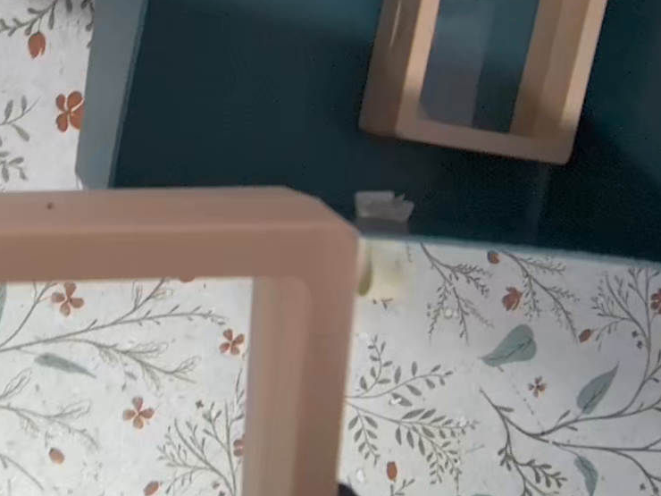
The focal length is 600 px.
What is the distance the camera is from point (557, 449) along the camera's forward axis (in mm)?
397

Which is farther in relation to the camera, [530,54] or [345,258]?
[530,54]

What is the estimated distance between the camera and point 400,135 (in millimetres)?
216

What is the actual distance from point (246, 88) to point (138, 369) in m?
0.137

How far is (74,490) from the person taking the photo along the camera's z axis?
0.264 metres

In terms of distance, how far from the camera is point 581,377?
39.7 cm

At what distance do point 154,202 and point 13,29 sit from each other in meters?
0.201

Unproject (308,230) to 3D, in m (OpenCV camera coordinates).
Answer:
(-0.003, -0.002, 0.069)

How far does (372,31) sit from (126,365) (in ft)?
0.546

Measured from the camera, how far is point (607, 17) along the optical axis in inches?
9.93

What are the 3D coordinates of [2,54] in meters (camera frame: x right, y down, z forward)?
(-0.131, -0.075, 0.218)

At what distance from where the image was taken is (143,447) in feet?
0.912

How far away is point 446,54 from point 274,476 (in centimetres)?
18.6

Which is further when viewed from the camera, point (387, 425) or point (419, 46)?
point (387, 425)

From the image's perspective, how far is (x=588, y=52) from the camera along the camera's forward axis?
0.799 feet

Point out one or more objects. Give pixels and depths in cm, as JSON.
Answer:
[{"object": "held pink box", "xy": [69, 239], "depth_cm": 5.8}]

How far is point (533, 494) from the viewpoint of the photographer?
0.394 meters

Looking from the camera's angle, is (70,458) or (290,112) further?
(70,458)
